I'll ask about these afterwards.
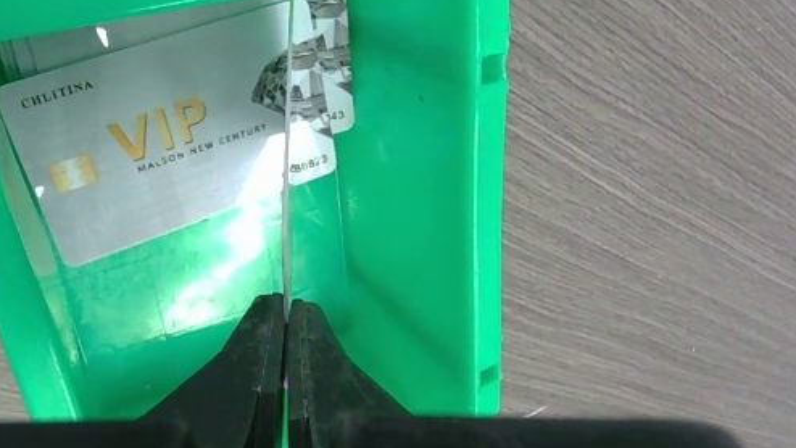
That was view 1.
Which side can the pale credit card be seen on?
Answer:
Left.
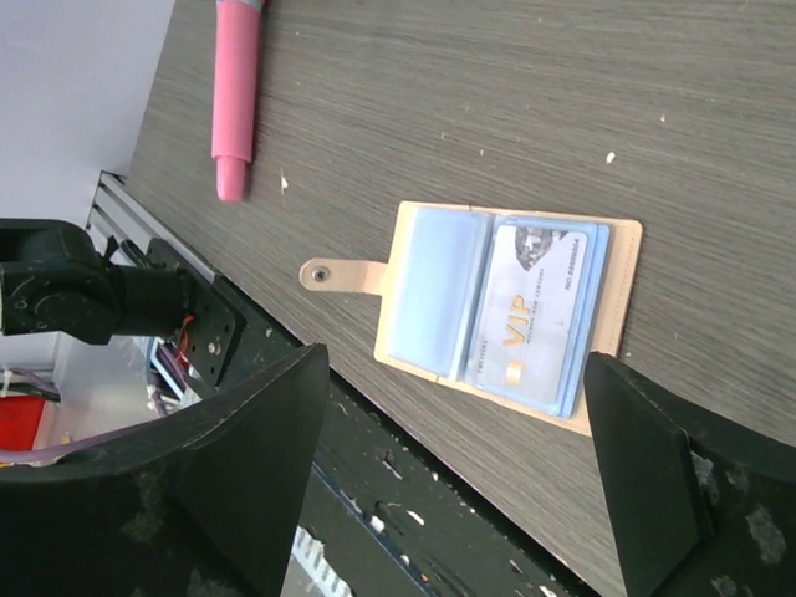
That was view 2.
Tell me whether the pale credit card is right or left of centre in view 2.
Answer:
Right.
